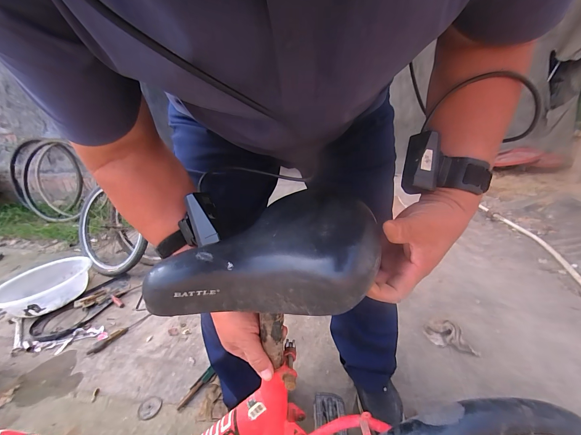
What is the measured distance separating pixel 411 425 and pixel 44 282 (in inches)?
56.67

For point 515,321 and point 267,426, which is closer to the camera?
point 267,426

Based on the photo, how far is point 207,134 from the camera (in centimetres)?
43.0

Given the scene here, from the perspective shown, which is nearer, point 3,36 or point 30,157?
point 3,36

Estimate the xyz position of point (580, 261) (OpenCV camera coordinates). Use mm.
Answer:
(1167, 176, 1080)

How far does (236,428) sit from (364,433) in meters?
0.207

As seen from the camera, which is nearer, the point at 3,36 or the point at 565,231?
the point at 3,36

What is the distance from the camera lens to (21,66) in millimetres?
204

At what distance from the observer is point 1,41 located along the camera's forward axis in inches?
7.37

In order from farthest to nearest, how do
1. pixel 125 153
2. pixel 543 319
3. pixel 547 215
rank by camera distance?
pixel 547 215
pixel 543 319
pixel 125 153

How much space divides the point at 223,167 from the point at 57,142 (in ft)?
6.842

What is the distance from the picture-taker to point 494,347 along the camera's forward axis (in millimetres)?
785

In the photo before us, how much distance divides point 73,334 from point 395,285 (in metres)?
1.171

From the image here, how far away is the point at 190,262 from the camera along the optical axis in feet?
0.821

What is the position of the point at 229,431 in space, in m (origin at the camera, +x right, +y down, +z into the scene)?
(-0.087, 0.304, 0.380)

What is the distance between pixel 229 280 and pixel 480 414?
0.436m

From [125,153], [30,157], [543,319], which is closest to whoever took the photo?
[125,153]

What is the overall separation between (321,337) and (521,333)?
0.599 metres

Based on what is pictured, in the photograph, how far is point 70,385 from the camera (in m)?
0.781

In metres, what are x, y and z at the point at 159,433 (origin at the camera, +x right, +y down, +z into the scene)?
(-0.318, 0.525, 0.650)

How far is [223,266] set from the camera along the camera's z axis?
253mm

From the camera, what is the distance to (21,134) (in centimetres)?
181.9

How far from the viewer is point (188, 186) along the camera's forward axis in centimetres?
34.9
